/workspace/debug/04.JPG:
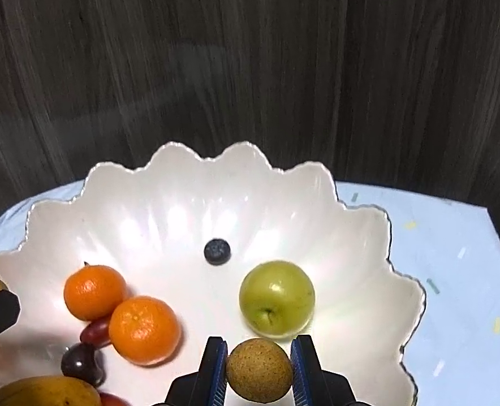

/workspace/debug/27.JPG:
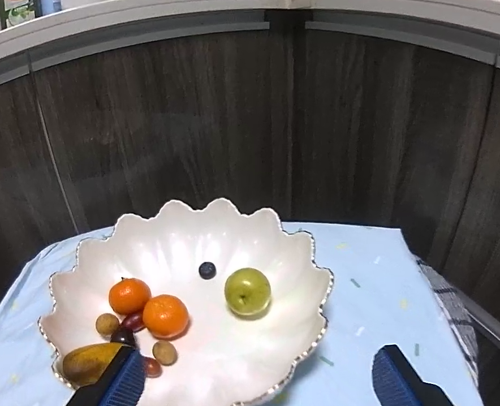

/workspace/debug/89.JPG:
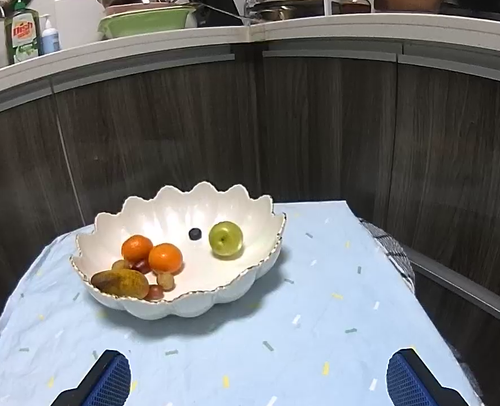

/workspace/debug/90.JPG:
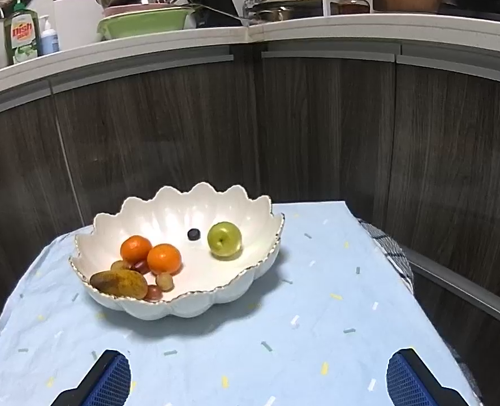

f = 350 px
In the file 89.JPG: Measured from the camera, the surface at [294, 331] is 35.3 cm away.
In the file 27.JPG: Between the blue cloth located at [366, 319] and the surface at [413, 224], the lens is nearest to the blue cloth located at [366, 319].
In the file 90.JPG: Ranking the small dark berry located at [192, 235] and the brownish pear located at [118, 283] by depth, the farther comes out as the small dark berry.
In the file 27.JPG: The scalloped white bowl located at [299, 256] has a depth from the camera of 36.2 cm.
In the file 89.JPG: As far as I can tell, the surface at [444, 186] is 46.7 cm from the camera.
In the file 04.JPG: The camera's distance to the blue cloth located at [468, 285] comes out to 24.0 cm.
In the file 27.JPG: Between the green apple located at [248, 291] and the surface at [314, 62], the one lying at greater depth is the surface at [314, 62].
